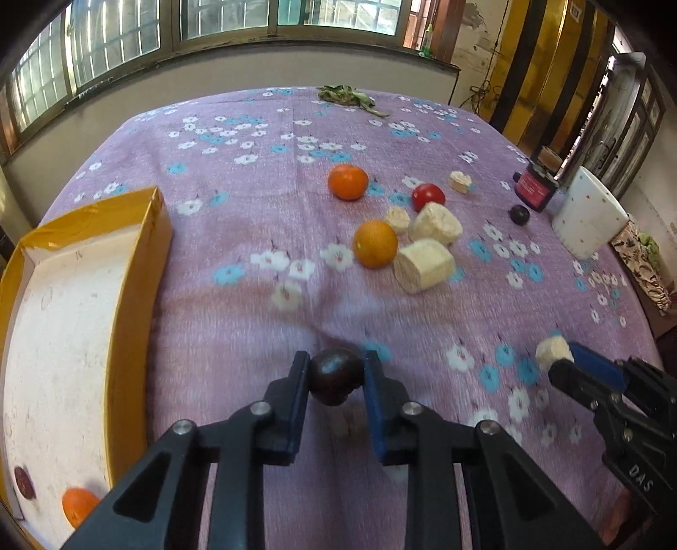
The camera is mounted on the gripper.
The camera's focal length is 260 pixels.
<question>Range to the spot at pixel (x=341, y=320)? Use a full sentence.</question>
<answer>Seen from the camera, the spot at pixel (x=341, y=320) lies at a depth of 157 millimetres.</answer>
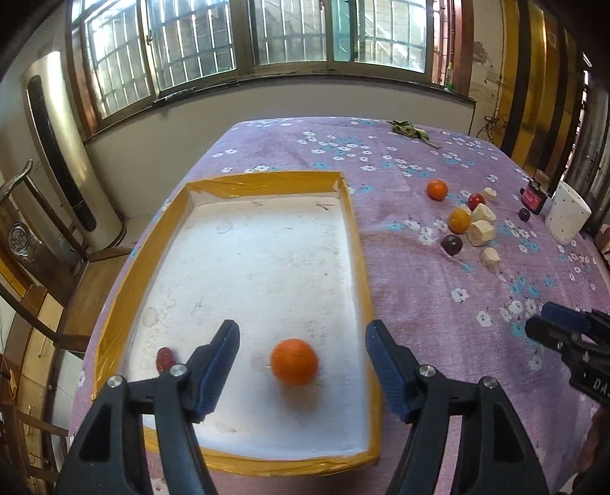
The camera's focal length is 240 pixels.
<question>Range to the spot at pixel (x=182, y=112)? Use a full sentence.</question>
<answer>Seen from the camera, the spot at pixel (x=182, y=112) lies at a depth of 1063 millimetres.</answer>
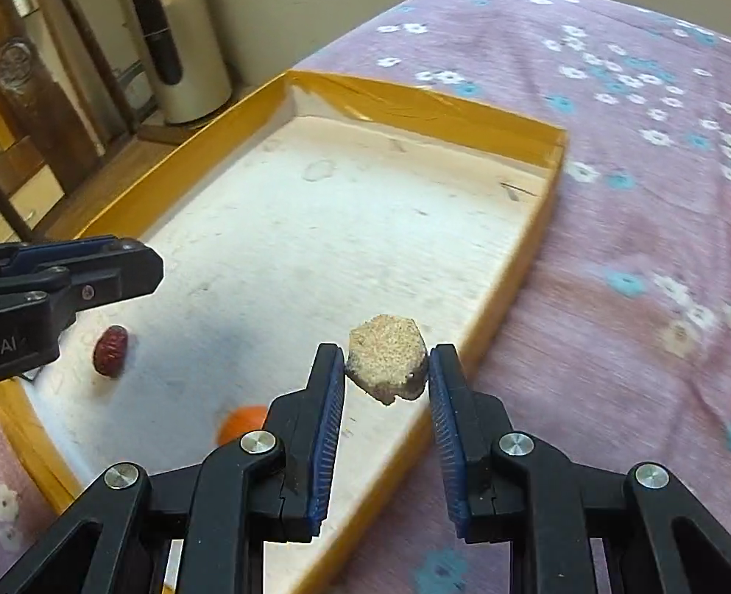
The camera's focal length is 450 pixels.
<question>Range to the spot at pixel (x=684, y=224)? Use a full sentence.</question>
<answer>Seen from the camera, the spot at pixel (x=684, y=224) lies at a depth of 234 millimetres.</answer>
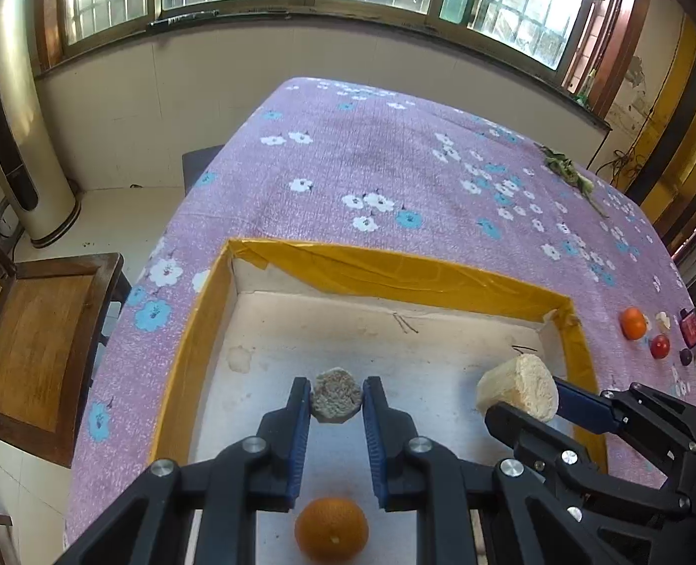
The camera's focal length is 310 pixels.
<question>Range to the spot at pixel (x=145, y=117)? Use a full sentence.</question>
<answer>Seen from the camera, the spot at pixel (x=145, y=117) lies at a depth of 1000 millimetres.</answer>
